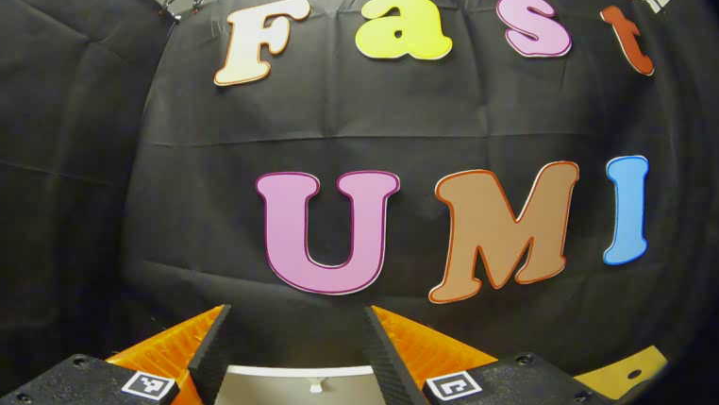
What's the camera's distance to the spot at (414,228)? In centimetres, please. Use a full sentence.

The range from the camera to the spot at (414,228) is 55.5 cm.

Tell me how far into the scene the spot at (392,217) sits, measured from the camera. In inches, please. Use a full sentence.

From the viewpoint of this photo, the spot at (392,217) is 22.2 in away.

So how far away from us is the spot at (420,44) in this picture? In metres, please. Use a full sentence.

The spot at (420,44) lies at roughly 0.565 m from the camera.

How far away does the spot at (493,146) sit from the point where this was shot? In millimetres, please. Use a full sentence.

From where the picture was taken, the spot at (493,146) is about 532 mm away.

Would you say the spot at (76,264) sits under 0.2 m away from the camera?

No.

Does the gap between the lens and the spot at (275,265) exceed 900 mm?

No.

